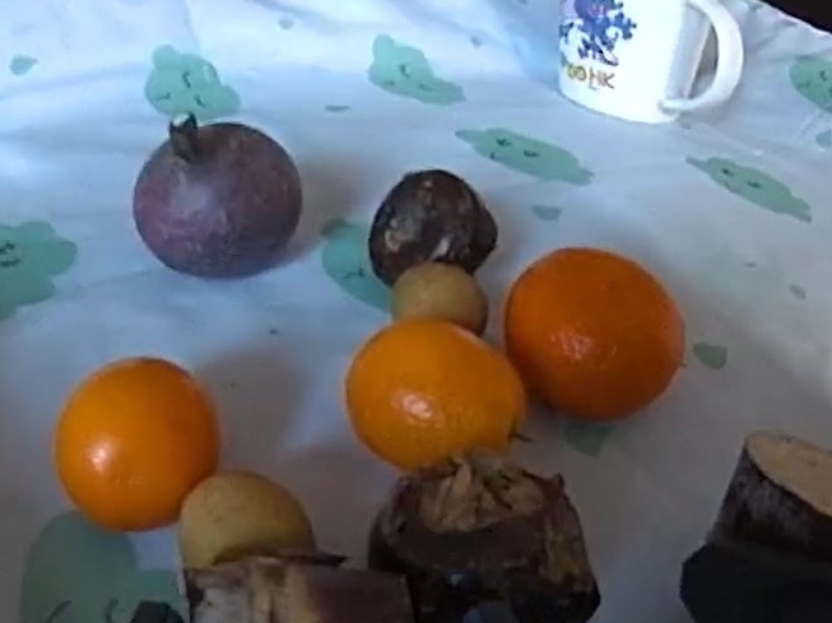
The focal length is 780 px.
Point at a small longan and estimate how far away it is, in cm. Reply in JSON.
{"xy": [431, 288], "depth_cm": 20.6}
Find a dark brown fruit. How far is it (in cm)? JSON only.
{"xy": [431, 219], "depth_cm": 22.3}
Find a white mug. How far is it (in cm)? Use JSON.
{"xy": [644, 7], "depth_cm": 33.1}
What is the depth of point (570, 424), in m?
0.195
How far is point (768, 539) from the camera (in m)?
0.121
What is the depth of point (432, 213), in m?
0.223
